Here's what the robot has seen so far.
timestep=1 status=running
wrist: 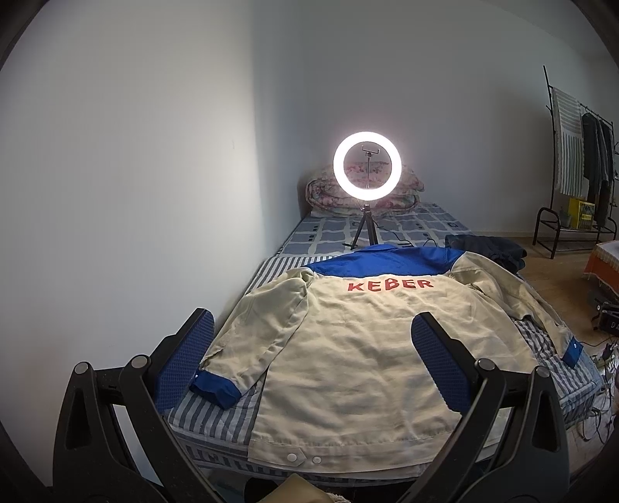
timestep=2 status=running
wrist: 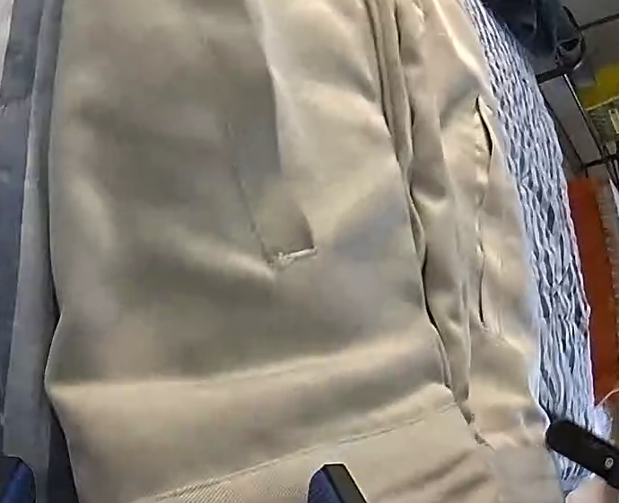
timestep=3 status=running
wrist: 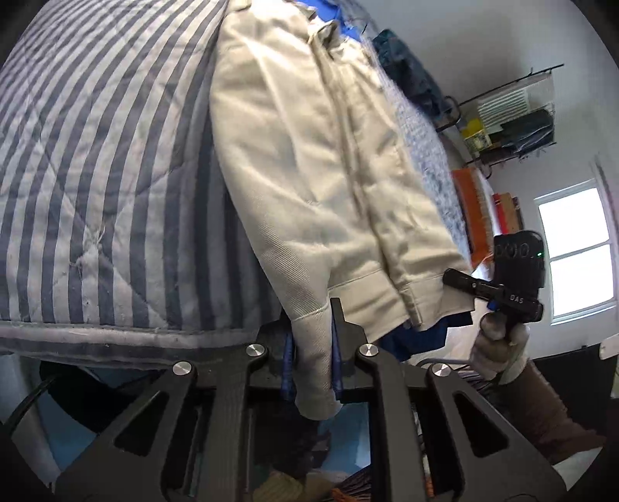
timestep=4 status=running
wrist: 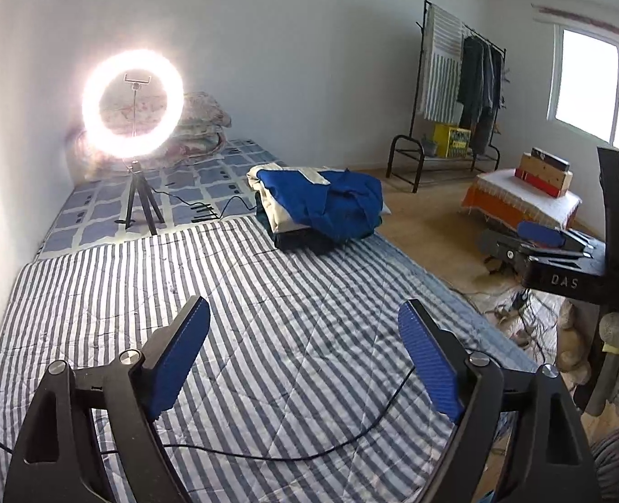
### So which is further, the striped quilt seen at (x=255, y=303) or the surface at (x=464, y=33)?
the surface at (x=464, y=33)

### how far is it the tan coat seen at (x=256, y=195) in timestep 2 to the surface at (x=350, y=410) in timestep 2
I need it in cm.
7 centimeters

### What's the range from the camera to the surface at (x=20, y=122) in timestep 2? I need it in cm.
13 centimeters

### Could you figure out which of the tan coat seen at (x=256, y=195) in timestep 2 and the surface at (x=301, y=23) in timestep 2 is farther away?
the surface at (x=301, y=23) in timestep 2

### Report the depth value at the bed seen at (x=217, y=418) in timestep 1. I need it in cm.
32 centimeters

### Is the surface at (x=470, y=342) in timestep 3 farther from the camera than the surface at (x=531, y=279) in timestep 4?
yes

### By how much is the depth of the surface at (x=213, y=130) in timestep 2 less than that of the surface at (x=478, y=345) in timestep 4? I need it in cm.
32 centimeters

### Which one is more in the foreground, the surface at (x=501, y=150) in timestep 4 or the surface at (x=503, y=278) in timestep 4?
the surface at (x=503, y=278) in timestep 4

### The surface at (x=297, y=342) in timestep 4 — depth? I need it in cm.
47 centimeters

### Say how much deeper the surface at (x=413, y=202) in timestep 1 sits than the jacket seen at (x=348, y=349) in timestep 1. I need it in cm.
101 centimeters

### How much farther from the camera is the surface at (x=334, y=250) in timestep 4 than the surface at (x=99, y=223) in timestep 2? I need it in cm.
58 centimeters

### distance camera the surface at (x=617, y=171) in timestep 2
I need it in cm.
312 centimeters

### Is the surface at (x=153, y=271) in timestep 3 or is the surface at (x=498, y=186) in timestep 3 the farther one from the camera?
the surface at (x=498, y=186) in timestep 3

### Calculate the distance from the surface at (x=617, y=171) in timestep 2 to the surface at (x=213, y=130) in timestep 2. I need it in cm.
363 centimeters

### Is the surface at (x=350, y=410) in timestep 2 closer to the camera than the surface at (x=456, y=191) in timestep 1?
yes

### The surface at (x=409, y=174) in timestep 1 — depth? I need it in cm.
136 centimeters

